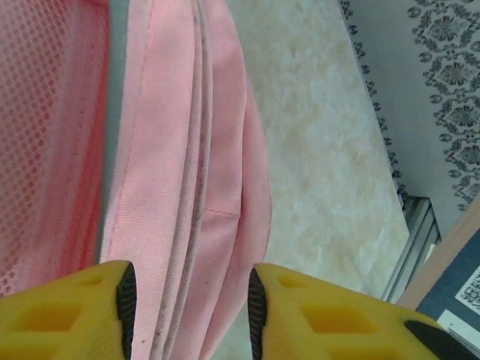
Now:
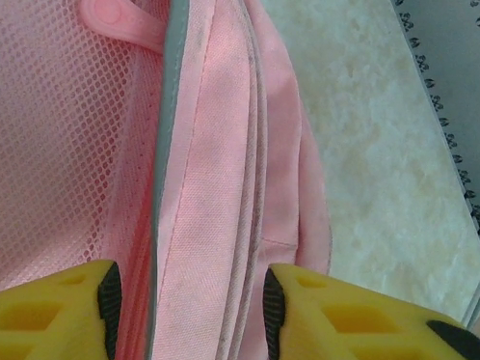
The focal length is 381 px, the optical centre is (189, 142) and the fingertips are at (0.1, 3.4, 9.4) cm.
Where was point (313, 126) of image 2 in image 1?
[257, 104]
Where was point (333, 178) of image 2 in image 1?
[275, 155]
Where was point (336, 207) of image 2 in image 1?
[277, 184]
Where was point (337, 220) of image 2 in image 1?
[278, 196]
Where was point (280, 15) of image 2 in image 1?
out of view
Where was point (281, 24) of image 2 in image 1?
[228, 1]
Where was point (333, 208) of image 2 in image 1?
[274, 184]
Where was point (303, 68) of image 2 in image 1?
[248, 46]
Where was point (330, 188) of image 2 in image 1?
[271, 165]
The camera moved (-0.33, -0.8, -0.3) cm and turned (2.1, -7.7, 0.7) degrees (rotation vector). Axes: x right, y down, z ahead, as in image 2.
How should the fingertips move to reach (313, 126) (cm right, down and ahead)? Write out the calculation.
In image 1: (257, 104)
Lens distortion: small
Corrected for the turn = (257, 104) rotated by (-2.1, 7.7, -0.7) degrees = (311, 116)
Parallax in y = 116 − 126 = -10 px
Pixels from centre = 116 − 142 = -26 px
Depth = (focal length × move down − pixels from centre × move ahead) ÷ parallax = (381 × (-0.8) − (-26) × (-0.3)) ÷ (-10) = (-304.8 − 7.8) ÷ (-10) = -312.6 ÷ (-10) = 31.3 cm
Right of the camera = (x − centre x) × depth ÷ focal length = (313 − 189) × 31.3 ÷ 381 = 10.2 cm
Down from the camera = (y − centre y) × depth ÷ focal length = (126 − 142) × 31.3 ÷ 381 = -1.3 cm
From the fingertips = (right, down, depth) − fingertips = (10.2, -1.3, 31.3) − (0.1, 3.4, 9.4) = (10.1, -4.7, 21.9) cm
Between the fingers? no
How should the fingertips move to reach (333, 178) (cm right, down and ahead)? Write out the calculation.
In image 1: (275, 155)
Lens distortion: small, but there's too little parallax to triangulate reliably
Estimated depth ≈ 32.8 cm
Right of the camera = (x − centre x) × depth ÷ focal length = (333 − 189) × 32.8 ÷ 381 = 12.4 cm
Down from the camera = (y − centre y) × depth ÷ focal length = (178 − 142) × 32.8 ÷ 381 = 3.1 cm
From the fingertips = (right, down, depth) − fingertips = (12.4, 3.1, 32.8) − (0.1, 3.4, 9.4) = (12.3, -0.3, 23.4) cm
Between the fingers? no
